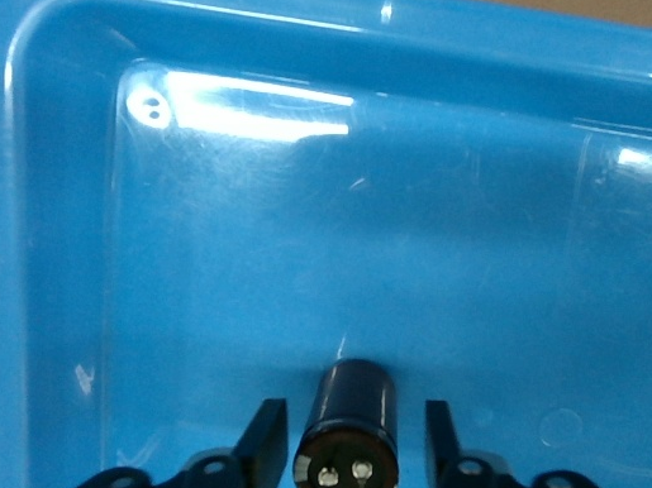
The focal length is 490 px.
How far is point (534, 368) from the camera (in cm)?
17.9
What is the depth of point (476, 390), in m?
0.18
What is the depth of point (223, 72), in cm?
15.7
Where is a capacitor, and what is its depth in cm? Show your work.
Position in the image: (346, 462)
Endpoints: (301, 439), (395, 439)
Apparent size = 395 - 301 = 94 px
Real size ~ 2.7 cm
Depth = focal length * real size / apparent size = 490 * 2.7 / 94 = 14.1 cm
